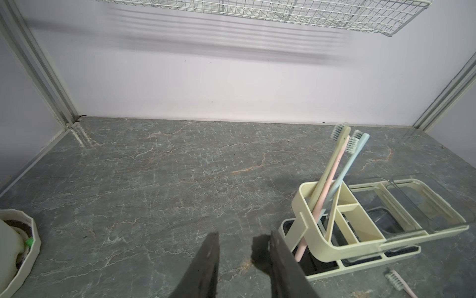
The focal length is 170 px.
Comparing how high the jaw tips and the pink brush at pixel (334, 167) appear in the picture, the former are lower.
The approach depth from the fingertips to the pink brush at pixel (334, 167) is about 12.0 centimeters.
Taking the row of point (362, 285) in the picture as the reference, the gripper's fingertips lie above it.
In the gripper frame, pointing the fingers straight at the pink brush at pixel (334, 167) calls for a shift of 12.3 centimeters to the right and 3.2 centimeters down.
